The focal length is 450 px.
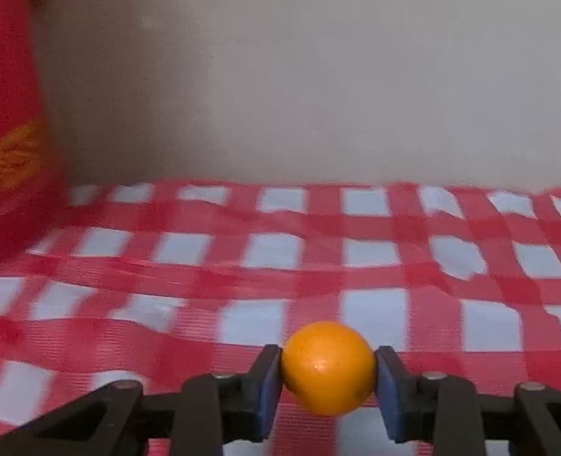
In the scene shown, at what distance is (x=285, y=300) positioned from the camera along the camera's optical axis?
0.721 feet

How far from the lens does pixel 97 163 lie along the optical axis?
36.5 cm

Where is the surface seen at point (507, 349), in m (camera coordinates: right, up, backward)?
(0.104, -0.056, -0.185)

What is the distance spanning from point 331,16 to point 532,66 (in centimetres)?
15.1

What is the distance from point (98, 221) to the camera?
297 mm

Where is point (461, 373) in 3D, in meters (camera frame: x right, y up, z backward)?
(0.078, -0.063, -0.179)

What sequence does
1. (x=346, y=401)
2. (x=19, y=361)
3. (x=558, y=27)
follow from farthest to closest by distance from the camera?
(x=558, y=27) → (x=19, y=361) → (x=346, y=401)

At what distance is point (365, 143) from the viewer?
0.332m

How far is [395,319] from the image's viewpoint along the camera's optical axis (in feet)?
0.660

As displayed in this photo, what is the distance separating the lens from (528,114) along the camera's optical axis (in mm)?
300

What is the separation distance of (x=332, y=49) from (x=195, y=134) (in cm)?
12.2

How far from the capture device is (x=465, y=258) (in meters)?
0.245

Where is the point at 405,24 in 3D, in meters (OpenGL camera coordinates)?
(0.083, 0.142, -0.282)

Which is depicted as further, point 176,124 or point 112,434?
point 176,124

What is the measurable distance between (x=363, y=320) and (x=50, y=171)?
23.5 centimetres

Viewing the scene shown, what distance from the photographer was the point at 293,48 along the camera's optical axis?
30.2cm

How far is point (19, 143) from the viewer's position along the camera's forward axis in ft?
0.839

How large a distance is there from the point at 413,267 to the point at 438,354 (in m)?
0.059

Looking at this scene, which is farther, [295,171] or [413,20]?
[295,171]

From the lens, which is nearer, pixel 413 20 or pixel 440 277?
pixel 440 277

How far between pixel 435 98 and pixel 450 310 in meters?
0.174

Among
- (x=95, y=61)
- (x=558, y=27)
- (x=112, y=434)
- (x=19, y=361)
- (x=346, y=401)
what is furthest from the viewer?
(x=95, y=61)
